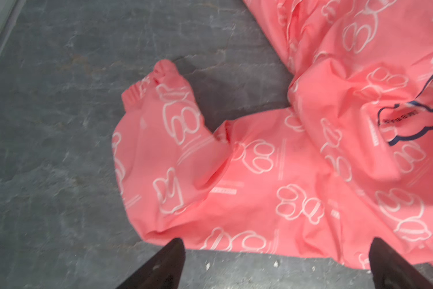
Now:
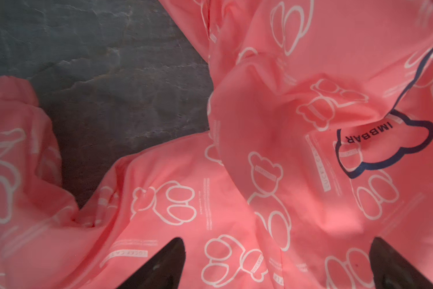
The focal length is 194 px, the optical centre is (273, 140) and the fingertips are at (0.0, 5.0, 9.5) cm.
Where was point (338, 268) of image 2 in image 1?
[385, 197]
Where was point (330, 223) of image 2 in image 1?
[376, 171]
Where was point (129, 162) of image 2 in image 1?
[232, 123]
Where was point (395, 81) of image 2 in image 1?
[425, 70]
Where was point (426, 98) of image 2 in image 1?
out of view
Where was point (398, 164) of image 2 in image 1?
[423, 137]
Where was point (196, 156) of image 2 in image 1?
[277, 123]
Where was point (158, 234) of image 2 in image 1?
[245, 178]
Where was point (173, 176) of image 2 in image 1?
[260, 136]
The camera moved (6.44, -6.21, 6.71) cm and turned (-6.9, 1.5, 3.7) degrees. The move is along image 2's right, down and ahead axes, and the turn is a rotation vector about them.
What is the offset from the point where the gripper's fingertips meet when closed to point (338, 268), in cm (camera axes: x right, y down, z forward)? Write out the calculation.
In image 1: (385, 197)
Lens distortion: small
Without the rotation = (385, 197) rotated by (6.9, -1.5, -3.7) degrees = (378, 165)
Parallax in y = 165 - 268 = -103 px
Pixels from centre = 165 - 140 = 25 px
Depth = (focal length * move down - pixels from centre * move ahead) / parallax = (194 * (-6.21) - 25 * 6.71) / (-103) = (-1204.74 - 167.75) / (-103) = -1372.49 / (-103) = 13.3 cm
Right of the camera ~ 4.5 cm
Down from the camera ~ 8.2 cm
From the fingertips = (right, down, depth) - fingertips = (4.5, 8.2, 13.3) - (0.0, 5.0, 9.5) = (4.5, 3.2, 3.8) cm
Between the fingers? no
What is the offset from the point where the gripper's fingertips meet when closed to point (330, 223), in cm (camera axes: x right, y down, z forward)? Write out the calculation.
In image 1: (376, 171)
Lens distortion: small
Without the rotation = (376, 171) rotated by (6.9, -1.5, -3.7) degrees = (370, 141)
Parallax in y = 141 - 223 = -82 px
Pixels from centre = 141 - 140 = 1 px
Depth = (focal length * move down - pixels from centre * move ahead) / parallax = (194 * (-6.21) - 1 * 6.71) / (-82) = (-1204.74 - 6.71) / (-82) = -1211.45 / (-82) = 14.8 cm
Right of the camera ~ 4.3 cm
Down from the camera ~ 5.9 cm
From the fingertips = (right, down, depth) - fingertips = (4.3, 5.9, 14.8) - (0.0, 5.0, 9.5) = (4.3, 0.9, 5.3) cm
Between the fingers? no
